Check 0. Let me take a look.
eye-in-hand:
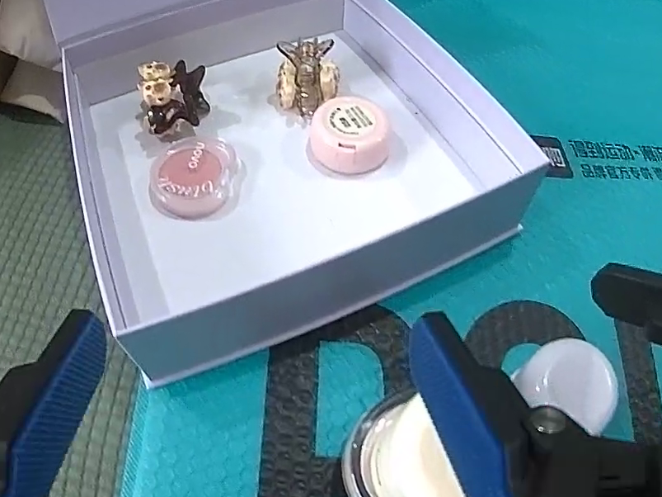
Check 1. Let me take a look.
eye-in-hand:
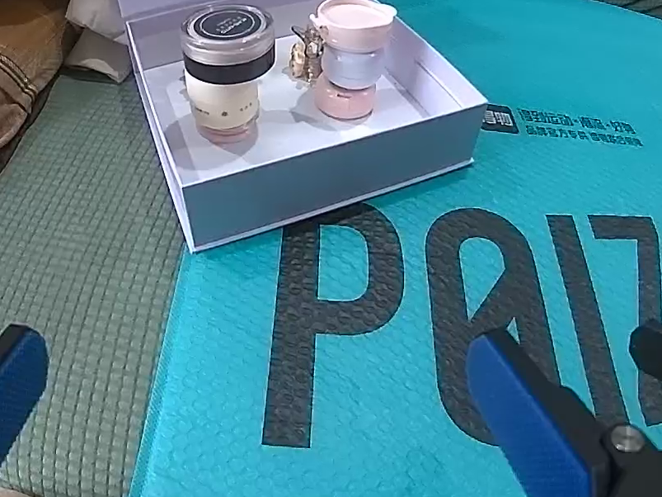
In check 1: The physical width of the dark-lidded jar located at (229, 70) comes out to 5.5 cm.
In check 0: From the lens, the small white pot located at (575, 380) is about 14.6 cm away.
